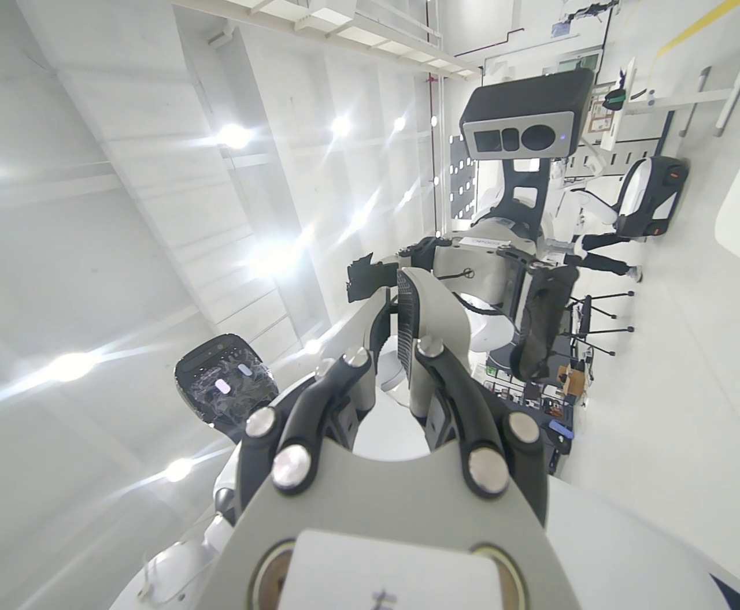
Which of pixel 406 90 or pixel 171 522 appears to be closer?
pixel 171 522

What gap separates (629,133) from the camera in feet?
8.491

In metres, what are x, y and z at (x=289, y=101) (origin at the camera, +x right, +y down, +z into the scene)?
(-1.461, -2.620, 3.674)

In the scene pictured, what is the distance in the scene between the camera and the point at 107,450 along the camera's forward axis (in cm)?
283.2

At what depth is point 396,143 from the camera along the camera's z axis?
5.832 metres

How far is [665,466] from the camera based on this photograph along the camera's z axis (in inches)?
56.97

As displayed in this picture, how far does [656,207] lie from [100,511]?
19.837 feet

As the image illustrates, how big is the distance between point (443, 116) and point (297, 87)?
13.725 ft

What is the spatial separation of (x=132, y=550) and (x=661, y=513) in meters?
5.306

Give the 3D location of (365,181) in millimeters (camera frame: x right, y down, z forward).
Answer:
(-542, -2116, 5245)

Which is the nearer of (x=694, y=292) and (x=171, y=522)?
(x=694, y=292)

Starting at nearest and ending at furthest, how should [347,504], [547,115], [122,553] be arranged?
[347,504] < [547,115] < [122,553]

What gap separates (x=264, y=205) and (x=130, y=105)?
1663mm

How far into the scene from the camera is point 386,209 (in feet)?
19.526

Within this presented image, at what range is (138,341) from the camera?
9.550ft

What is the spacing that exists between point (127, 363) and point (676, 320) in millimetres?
4938

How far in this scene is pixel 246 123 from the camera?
3284mm

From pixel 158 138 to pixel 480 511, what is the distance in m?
3.474

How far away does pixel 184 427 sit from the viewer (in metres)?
3.487

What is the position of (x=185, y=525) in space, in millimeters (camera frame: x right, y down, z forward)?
(-2878, 3349, 3577)

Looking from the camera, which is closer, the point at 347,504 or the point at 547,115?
the point at 347,504

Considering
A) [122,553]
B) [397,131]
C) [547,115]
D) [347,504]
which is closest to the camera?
[347,504]

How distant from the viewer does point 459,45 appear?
5.943m
